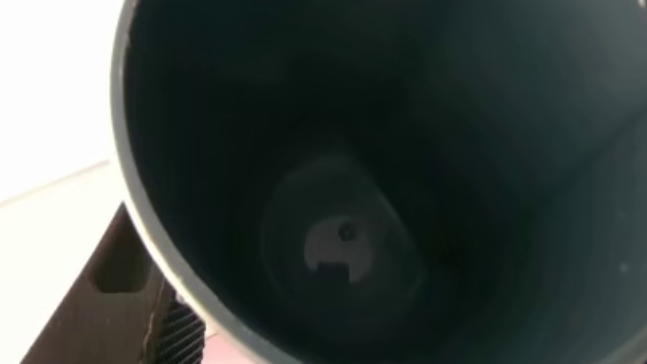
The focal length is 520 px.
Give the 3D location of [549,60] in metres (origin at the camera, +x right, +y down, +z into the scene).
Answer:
(0.039, -0.021, 0.090)

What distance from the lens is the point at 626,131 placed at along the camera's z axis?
8.0cm

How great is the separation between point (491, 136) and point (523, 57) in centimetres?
2.1

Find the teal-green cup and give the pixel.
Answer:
(290, 13)

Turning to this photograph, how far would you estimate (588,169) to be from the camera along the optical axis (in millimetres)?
88

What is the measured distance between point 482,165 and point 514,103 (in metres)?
0.02

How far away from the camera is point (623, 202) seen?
0.255 feet

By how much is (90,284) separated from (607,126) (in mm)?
85

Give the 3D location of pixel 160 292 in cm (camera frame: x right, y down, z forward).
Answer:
(-2.5, 1.7, 8.0)

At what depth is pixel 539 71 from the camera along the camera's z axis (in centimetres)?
9.2

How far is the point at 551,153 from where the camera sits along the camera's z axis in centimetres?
9.7

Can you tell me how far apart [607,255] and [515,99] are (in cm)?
3.6

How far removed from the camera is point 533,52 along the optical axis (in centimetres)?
9.2

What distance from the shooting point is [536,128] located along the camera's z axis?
0.10m

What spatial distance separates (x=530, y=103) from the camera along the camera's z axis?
0.320 ft
